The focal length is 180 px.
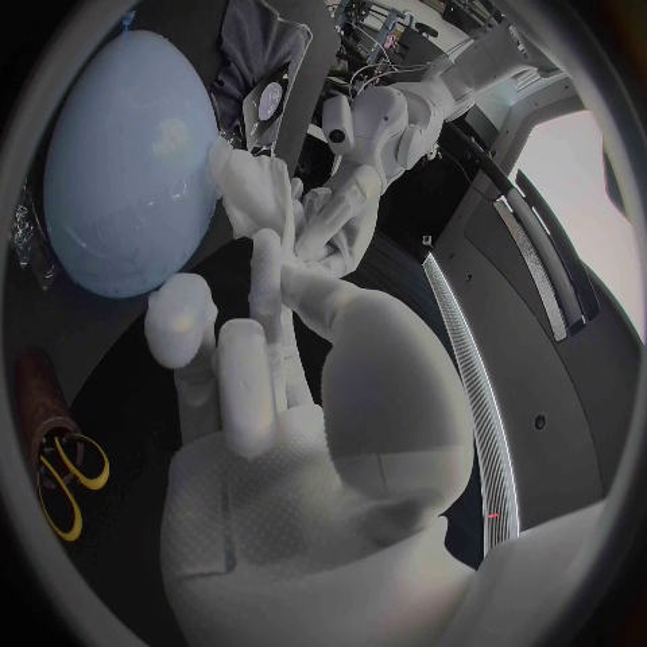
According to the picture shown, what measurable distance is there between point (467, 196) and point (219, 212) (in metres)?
3.083

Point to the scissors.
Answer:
(65, 469)

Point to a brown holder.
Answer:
[35, 388]

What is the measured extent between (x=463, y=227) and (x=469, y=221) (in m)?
0.113

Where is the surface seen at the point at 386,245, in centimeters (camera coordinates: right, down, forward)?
(79.3, -72.4, 196.7)

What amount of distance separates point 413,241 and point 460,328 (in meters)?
1.380

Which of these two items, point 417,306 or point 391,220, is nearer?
point 417,306

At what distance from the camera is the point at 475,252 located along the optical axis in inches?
58.89

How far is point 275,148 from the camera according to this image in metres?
0.429

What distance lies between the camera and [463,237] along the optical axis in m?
1.749

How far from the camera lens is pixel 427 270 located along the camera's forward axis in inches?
85.49

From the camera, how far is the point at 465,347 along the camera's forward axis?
4.119 feet

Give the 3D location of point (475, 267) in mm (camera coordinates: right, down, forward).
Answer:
(1641, -466, 1447)

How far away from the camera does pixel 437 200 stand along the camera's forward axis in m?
2.051

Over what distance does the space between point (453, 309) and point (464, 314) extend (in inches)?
5.17

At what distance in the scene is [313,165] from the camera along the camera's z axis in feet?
7.256

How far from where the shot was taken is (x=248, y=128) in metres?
0.285

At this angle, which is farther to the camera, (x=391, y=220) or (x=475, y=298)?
(x=391, y=220)
